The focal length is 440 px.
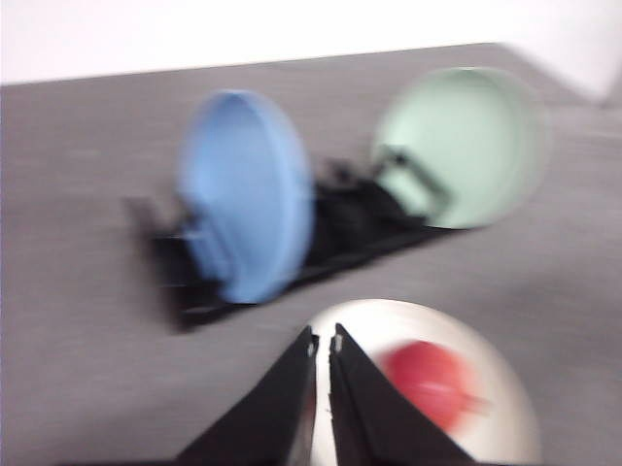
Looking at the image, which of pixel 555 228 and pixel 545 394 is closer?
pixel 545 394

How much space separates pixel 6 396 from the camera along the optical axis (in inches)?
14.72

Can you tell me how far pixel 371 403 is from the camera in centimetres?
8.4

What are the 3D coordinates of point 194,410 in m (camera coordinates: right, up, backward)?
(-0.112, -0.156, -0.387)

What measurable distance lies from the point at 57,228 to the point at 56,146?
15.8cm

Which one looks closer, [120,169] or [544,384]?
[544,384]

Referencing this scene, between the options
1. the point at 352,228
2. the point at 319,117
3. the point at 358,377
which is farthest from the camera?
the point at 319,117

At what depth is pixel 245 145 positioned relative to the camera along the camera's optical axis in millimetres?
436

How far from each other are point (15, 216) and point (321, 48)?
61.7 cm

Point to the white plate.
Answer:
(504, 408)

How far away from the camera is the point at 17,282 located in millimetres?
448

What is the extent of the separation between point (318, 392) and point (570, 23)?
139.8 centimetres

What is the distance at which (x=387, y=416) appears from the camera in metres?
0.080

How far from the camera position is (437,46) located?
3.346ft

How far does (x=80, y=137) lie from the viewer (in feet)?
2.017

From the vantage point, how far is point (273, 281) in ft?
1.249

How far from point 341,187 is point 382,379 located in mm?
518

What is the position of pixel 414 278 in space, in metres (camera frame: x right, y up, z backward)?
(0.108, -0.055, -0.526)
